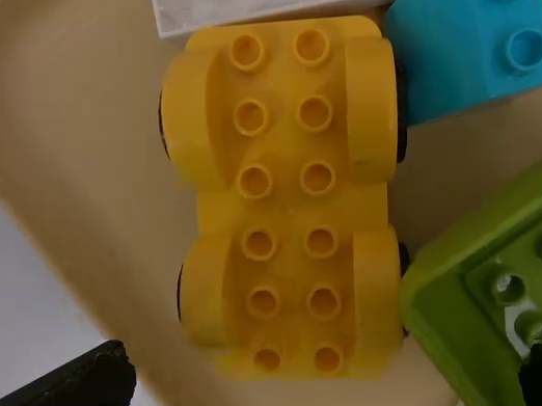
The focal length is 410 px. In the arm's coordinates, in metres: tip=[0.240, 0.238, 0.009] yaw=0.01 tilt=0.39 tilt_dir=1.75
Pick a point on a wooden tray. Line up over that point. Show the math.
Wooden tray: at (76, 174)
Spot straight below the gripper: (327, 351)
Offset right in the picture ≈ -0.085 m
Offset up in the picture ≈ 0.047 m
Picture right, in the arm's axes = (cos(yaw), sin(yaw)) = (cos(0.01), sin(0.01)) = (1.000, 0.010)
Picture up, in the arm's axes = (-sin(yaw), cos(yaw)) = (-0.010, 1.000)
Move = offset right · picture right + offset up · picture up = -0.085 · (1.000, 0.010) + 0.047 · (-0.010, 1.000) = (-0.085, 0.046) m
New position = tip + move = (0.240, 0.238) + (-0.085, 0.046) = (0.155, 0.284) m
Length of the move = √((-0.085)² + 0.046²) = 0.097 m
Lined up before moving (within 0.02 m)? 0.097 ≥ 0.02, so no
